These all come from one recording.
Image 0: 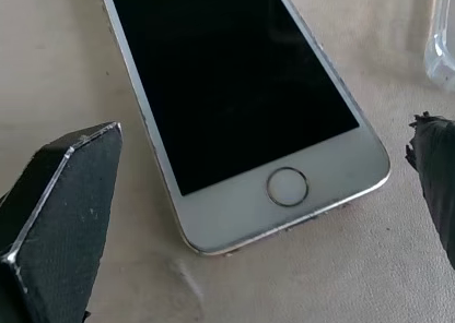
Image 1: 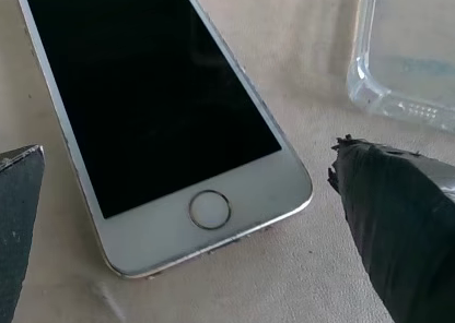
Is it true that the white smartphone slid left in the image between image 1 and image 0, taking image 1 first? No.
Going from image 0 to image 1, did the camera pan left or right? Right.
